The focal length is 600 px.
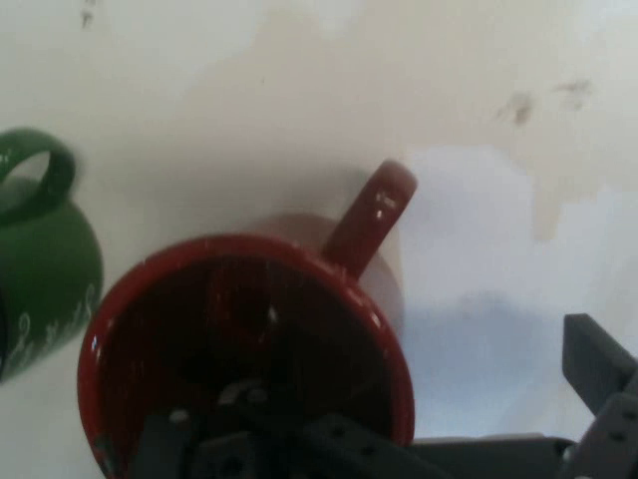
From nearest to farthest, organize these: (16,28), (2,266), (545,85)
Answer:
(2,266), (545,85), (16,28)

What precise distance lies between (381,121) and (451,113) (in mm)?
27

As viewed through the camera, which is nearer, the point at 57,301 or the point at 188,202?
the point at 57,301

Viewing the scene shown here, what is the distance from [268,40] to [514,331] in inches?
6.11

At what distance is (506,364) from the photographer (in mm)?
252

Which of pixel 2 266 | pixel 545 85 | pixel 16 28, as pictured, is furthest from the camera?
pixel 16 28

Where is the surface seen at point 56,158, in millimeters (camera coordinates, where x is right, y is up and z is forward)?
(-104, 32, 240)

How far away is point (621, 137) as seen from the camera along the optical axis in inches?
9.05

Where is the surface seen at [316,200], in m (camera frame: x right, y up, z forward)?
(-0.001, 0.016, 0.252)

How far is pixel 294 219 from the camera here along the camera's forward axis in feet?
0.836

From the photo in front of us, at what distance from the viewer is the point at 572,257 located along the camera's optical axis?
241mm

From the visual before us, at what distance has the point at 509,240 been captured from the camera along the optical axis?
243 mm

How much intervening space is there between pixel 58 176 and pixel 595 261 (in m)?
0.218

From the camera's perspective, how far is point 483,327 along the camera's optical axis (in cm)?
25.1

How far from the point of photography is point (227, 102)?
0.821ft

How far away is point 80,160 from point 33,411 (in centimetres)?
12.4

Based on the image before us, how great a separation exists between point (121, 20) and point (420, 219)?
148 millimetres

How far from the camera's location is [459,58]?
23.4 cm

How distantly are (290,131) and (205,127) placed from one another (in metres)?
0.036

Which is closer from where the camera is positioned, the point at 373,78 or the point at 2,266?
the point at 2,266

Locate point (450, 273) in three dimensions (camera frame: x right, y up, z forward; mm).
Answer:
(54, -15, 249)

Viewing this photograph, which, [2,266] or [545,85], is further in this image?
[545,85]

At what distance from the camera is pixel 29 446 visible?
29.4 cm
